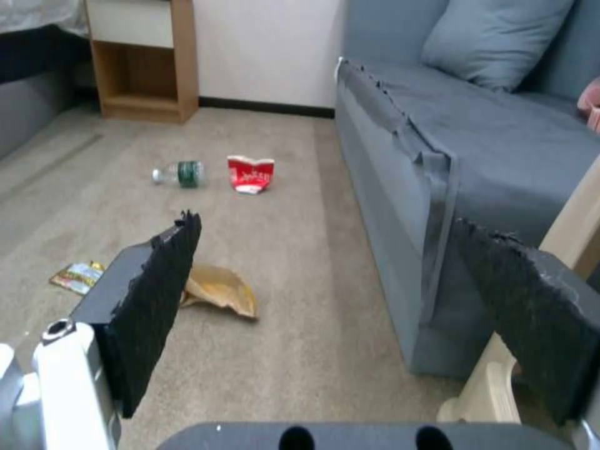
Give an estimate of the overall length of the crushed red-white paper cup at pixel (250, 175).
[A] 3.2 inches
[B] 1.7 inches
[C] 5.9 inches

C

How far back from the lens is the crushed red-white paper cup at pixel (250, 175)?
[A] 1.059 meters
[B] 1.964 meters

A

